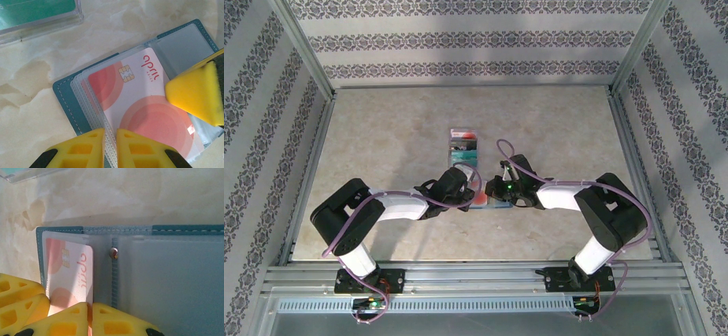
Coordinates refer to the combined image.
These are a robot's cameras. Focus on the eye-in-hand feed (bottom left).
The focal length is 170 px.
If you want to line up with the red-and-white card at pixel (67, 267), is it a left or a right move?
left
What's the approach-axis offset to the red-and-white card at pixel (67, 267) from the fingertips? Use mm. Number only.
20
